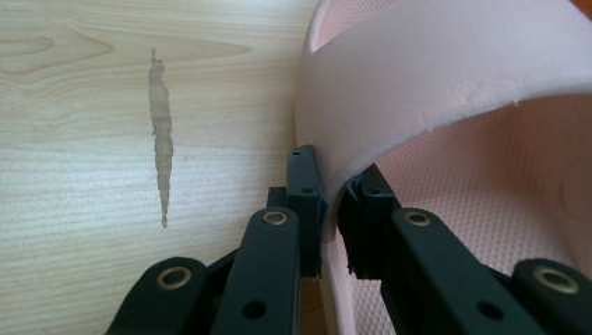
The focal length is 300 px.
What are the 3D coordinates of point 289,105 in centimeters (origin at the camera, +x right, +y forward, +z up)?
(-0.4, 17.7, 3.6)

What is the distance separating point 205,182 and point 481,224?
15.2 cm

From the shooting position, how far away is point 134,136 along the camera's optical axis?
145 mm

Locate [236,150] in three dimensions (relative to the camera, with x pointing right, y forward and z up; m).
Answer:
(-0.031, 0.159, 0.009)

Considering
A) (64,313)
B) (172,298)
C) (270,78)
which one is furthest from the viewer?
(270,78)

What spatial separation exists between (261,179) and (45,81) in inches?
4.32

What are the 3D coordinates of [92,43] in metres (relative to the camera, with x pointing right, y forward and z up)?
(-0.101, 0.150, 0.062)

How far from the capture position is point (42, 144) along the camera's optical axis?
0.13m

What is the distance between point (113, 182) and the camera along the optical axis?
137 mm

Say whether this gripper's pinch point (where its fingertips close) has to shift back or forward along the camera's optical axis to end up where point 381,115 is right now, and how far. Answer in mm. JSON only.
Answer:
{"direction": "back", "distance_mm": 26}

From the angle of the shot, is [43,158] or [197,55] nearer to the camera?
[43,158]

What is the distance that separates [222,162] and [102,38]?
87 millimetres

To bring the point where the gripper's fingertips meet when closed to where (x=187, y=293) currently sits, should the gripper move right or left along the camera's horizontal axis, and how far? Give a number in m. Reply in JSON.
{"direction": "left", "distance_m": 0.029}

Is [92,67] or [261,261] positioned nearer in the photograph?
[261,261]

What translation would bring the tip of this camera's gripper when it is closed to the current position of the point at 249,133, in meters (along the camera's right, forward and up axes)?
(-0.035, 0.051, 0.026)

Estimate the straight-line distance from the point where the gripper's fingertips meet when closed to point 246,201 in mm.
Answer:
54

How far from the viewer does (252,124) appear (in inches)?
6.54

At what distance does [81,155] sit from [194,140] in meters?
0.05

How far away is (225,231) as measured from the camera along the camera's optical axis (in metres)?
0.15

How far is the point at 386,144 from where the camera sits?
0.08 m

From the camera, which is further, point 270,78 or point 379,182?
point 270,78

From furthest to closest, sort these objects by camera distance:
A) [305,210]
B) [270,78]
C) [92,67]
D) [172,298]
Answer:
[270,78] > [92,67] > [305,210] > [172,298]

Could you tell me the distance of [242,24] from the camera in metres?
0.18

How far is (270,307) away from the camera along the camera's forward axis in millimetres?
50

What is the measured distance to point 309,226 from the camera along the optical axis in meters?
0.08

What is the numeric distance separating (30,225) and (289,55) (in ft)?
0.51

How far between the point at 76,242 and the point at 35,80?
0.08 metres
